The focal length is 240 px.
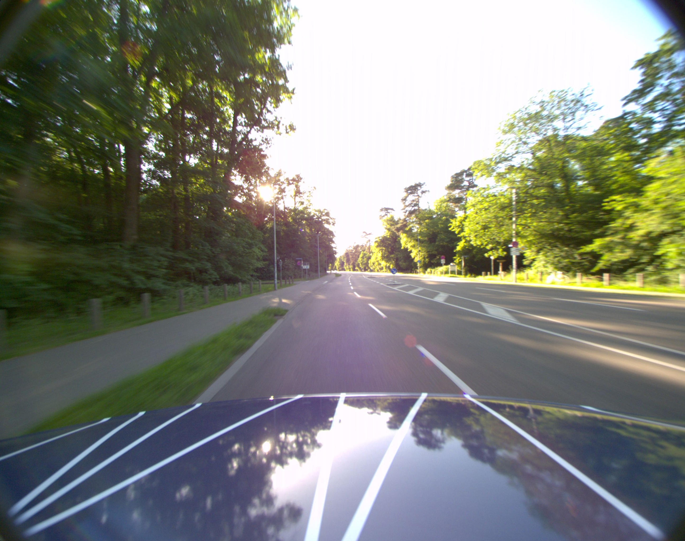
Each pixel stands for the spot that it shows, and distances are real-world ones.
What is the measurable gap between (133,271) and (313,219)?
41.5m

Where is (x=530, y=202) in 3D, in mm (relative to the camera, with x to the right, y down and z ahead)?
(16397, -6207, 21148)

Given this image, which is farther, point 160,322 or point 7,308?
point 160,322

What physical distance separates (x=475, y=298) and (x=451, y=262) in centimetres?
4039

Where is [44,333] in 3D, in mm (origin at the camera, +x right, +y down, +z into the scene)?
(-7846, 1579, 6312)

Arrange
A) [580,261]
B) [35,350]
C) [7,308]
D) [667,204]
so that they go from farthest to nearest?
[580,261]
[667,204]
[7,308]
[35,350]

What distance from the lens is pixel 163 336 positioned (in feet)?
21.0

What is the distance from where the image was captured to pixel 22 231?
6770 millimetres

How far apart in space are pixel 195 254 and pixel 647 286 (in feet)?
82.3

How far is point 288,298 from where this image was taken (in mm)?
14577

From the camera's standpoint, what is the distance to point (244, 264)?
62.1 feet

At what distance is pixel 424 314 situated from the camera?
8670mm

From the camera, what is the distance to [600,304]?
9294 mm

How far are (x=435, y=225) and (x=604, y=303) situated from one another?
42.2 metres

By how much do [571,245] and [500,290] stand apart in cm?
1097

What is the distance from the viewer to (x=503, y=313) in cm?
831

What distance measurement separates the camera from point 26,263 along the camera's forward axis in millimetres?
6591

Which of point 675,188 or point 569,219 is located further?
point 569,219

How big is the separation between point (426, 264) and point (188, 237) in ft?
153

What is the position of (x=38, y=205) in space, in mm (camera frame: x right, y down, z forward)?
(-16200, -3582, 12749)

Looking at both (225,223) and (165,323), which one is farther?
(225,223)

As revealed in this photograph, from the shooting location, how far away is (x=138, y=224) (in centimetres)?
1158

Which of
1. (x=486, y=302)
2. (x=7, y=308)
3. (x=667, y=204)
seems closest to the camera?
(x=7, y=308)
